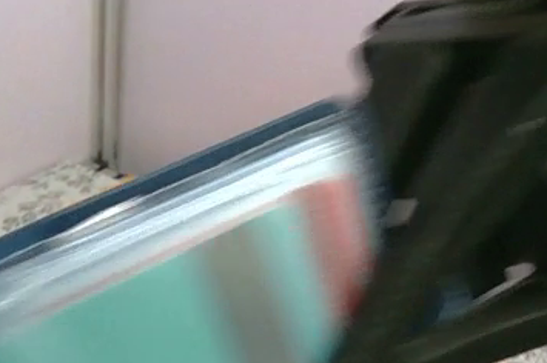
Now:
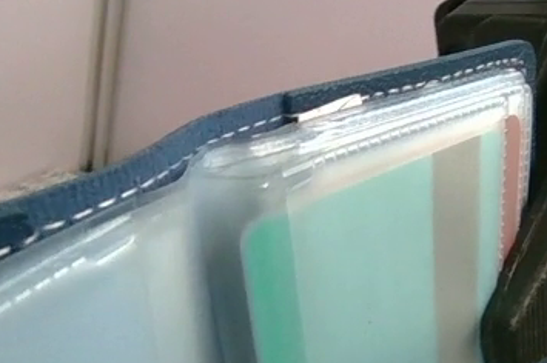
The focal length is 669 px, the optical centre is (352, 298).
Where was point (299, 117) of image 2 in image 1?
moved
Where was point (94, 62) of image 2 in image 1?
[96, 53]
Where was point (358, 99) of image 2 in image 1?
moved
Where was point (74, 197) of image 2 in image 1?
moved
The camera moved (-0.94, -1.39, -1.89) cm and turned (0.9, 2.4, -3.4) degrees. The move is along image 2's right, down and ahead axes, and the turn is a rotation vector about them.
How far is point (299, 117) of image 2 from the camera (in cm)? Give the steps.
Same point in image 1: it moved, so can't triangulate
Depth ≈ 8.7 cm
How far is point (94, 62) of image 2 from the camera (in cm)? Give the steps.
Same point in image 1: (96, 53)
Lens distortion: small
With the camera's turn undone = (96, 53) rotated by (-0.9, -2.4, 3.4) degrees = (80, 45)
Disparity in y = 45 - 62 = -17 px
Pixels from centre = 45 - 298 = -253 px
Depth = (focal length · move down - pixels from centre · move ahead) / disparity = (669 · (-1.39) - (-253) · (-1.89)) / (-17) = (-929.91 - 478.17) / (-17) = -1408.08 / (-17) = 82.8 cm
